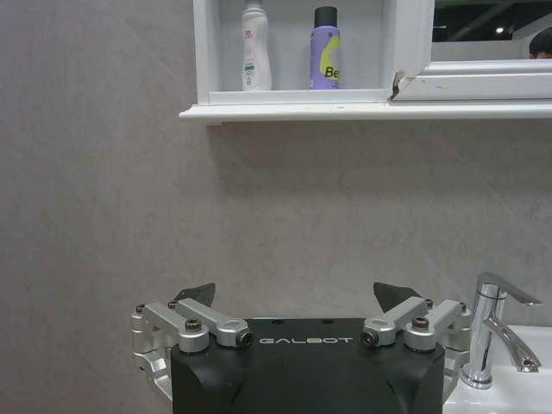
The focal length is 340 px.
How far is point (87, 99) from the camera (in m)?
0.621
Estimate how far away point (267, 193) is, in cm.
62.2
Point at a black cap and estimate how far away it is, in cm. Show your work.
Location: (324, 15)
Opposite edges: (315, 16), (336, 16)
Apparent span = 336 - 315 = 21 px
Actual span ≈ 3.1 cm
Depth = focal length · actual span / apparent span = 340 · 3.1 / 21 = 50.2 cm
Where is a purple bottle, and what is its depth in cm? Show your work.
Location: (324, 38)
Opposite edges: (311, 47), (340, 47)
Apparent span = 340 - 311 = 29 px
Actual span ≈ 4.2 cm
Depth = focal length · actual span / apparent span = 340 · 4.2 / 29 = 49.2 cm
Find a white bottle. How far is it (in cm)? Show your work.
Location: (255, 77)
Opposite edges: (244, 45), (266, 45)
Apparent span = 266 - 244 = 22 px
Actual span ≈ 3.4 cm
Depth = focal length · actual span / apparent span = 340 · 3.4 / 22 = 52.5 cm
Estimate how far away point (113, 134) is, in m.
0.629
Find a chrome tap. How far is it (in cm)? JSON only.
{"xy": [493, 288], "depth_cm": 51.9}
